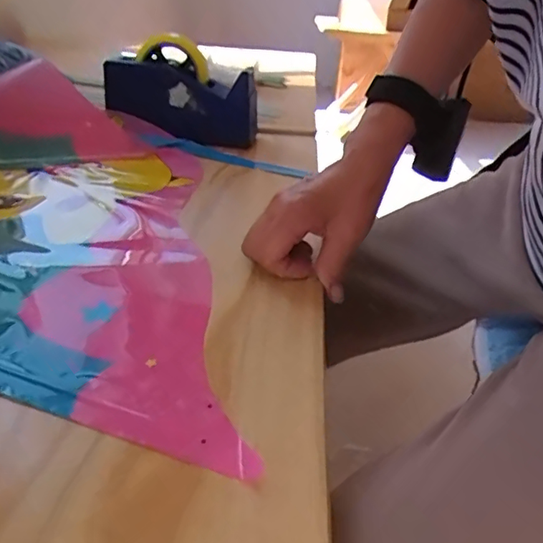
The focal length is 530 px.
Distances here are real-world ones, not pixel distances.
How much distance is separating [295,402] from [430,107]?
284 millimetres

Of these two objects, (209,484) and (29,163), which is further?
(29,163)

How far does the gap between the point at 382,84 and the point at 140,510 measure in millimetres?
361

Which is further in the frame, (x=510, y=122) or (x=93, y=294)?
(x=510, y=122)

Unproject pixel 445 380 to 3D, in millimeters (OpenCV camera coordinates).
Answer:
(316, 198, 968)

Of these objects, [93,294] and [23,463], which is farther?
[93,294]

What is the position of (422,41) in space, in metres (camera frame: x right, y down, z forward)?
(0.124, -0.190, 0.441)

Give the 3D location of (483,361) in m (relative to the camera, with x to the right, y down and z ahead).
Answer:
(0.199, 0.084, 0.501)

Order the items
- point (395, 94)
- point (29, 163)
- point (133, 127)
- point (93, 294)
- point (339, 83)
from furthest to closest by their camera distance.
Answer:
point (339, 83), point (133, 127), point (29, 163), point (395, 94), point (93, 294)

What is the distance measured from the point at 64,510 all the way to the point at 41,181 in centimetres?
40.9

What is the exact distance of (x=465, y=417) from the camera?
344mm

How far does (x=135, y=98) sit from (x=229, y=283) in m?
0.37

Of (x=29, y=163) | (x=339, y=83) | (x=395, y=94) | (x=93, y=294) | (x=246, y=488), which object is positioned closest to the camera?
(x=246, y=488)

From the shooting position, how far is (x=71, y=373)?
0.32m

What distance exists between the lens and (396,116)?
0.43 m

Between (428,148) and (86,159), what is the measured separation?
0.40 m

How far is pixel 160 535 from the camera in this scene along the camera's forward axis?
24.0cm

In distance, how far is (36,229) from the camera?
50.8 cm

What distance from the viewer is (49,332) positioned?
35.0 centimetres

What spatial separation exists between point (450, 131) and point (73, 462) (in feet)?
1.26

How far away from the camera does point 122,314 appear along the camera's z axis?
0.38 m

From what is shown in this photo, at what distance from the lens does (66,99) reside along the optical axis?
721 mm

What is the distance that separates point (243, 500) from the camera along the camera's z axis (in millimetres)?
252
